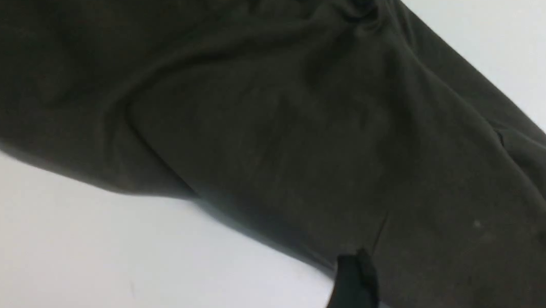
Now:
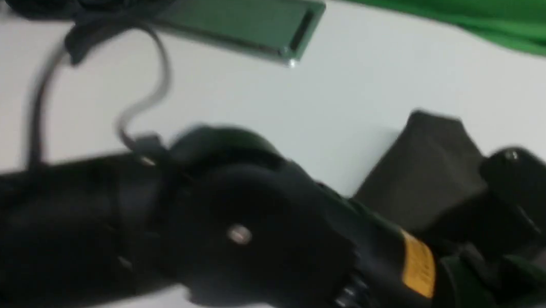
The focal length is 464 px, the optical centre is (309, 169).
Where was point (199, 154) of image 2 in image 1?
moved
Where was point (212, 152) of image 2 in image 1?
moved
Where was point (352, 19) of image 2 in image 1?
out of view
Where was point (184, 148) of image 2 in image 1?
moved
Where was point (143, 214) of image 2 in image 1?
out of view
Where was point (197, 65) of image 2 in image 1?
out of view
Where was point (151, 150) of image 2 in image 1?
moved
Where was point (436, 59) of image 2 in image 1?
out of view
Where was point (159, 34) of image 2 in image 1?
out of view
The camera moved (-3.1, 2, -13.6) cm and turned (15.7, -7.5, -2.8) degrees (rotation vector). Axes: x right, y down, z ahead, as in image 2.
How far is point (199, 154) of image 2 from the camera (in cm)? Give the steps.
Match in image 1: it moved, so can't triangulate
Estimated depth: about 17.2 cm
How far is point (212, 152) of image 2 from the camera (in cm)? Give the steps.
Match in image 1: it moved, so can't triangulate
Estimated depth: about 17.1 cm
